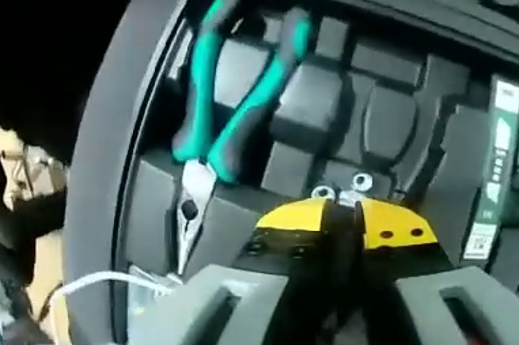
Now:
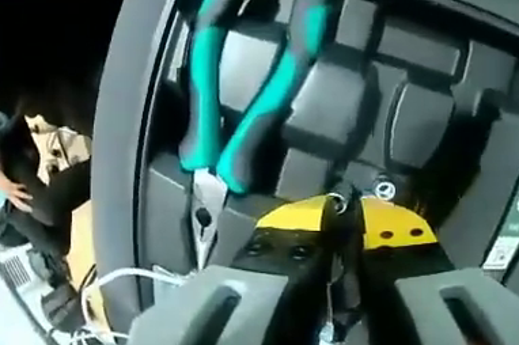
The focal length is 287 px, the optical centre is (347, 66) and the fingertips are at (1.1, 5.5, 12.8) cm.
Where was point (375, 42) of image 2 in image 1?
[349, 56]
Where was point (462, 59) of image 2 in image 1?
[422, 71]
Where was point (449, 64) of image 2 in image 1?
[411, 76]
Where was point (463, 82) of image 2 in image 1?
[425, 89]
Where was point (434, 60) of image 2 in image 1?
[398, 72]
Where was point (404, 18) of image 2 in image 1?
[372, 37]
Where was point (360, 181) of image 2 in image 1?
[340, 174]
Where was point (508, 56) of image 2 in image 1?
[462, 67]
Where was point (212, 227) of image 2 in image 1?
[197, 221]
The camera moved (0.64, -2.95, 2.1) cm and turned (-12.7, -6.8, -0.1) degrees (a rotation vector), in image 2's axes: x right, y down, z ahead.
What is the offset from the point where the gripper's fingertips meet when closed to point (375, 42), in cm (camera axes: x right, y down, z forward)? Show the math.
In image 1: (349, 56)
Lens distortion: small
Without the rotation = (349, 56) rotated by (12.7, 6.8, 0.1) degrees = (384, -10)
Disparity in y = -10 - 42 = -52 px
Pixels from centre = -10 - 66 = -76 px
Depth = (focal length × move down - pixels from centre × move ahead) / disparity = (287 × (-2.95) - (-76) × 2.1) / (-52) = (-846.65 - (-159.6)) / (-52) = -687.05 / (-52) = 13.2 cm
Right of the camera = (x - centre x) × depth / focal length = (375 - 347) × 13.2 / 287 = 1.3 cm
Down from the camera = (y - centre y) × depth / focal length = (42 - 66) × 13.2 / 287 = -1.1 cm
Offset = (right, down, depth) - fingertips = (1.3, -1.1, 13.2) - (1.1, 5.5, 12.8) = (0.2, -6.6, 0.4) cm
If I closed now, would that point be between the fingertips? no
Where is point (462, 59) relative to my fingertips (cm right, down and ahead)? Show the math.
In image 1: (422, 71)
Lens distortion: small
Without the rotation = (422, 71) rotated by (12.7, 6.8, 0.1) degrees = (462, 6)
Disparity in y = 6 - 59 = -53 px
Pixels from centre = 6 - 66 = -60 px
Depth = (focal length × move down - pixels from centre × move ahead) / disparity = (287 × (-2.95) - (-60) × 2.1) / (-53) = (-846.65 - (-126)) / (-53) = -720.65 / (-53) = 13.6 cm
Right of the camera ≈ 5.8 cm
Down from the camera ≈ -0.4 cm
Offset = (right, down, depth) - fingertips = (5.8, -0.4, 13.6) - (1.1, 5.5, 12.8) = (4.7, -5.9, 0.8) cm
If I closed now, would that point be between the fingertips? no
